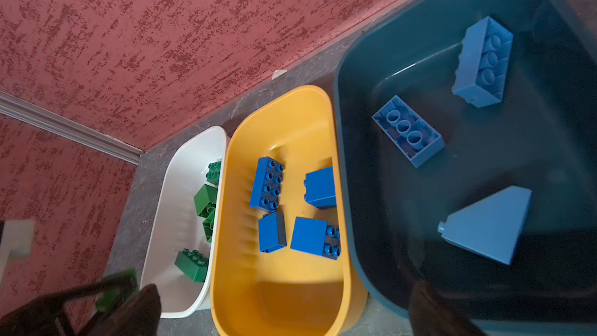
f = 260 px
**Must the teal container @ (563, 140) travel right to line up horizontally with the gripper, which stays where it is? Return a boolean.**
False

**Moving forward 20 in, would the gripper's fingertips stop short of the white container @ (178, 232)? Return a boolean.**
False

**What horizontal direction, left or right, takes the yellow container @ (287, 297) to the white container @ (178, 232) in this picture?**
Left

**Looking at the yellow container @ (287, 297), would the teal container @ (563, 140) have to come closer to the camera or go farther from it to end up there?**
Farther

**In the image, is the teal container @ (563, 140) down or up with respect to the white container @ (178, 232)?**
Up

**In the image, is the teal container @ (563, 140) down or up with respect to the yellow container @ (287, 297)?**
Up

